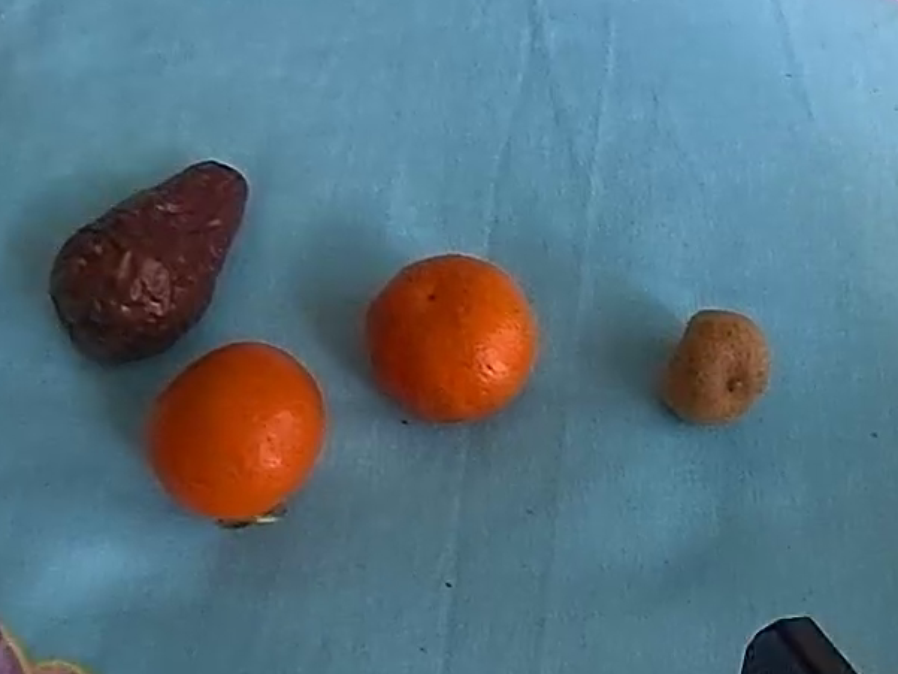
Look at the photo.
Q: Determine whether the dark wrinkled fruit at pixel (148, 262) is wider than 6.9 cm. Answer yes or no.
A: No
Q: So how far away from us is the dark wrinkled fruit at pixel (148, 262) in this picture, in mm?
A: 190 mm
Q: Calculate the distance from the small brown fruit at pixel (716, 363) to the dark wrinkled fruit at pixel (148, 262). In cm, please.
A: 12.4 cm
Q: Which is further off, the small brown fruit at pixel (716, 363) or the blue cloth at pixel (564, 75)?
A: The blue cloth
